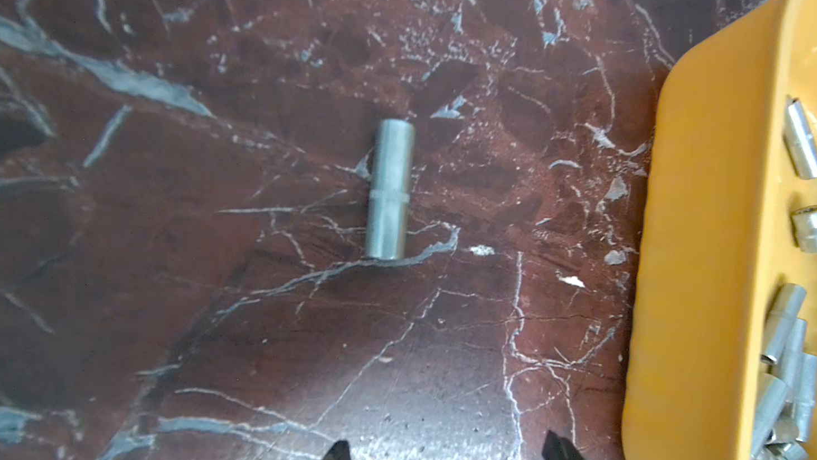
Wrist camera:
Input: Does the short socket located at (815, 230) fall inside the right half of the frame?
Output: yes
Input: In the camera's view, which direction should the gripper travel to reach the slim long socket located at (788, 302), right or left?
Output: right
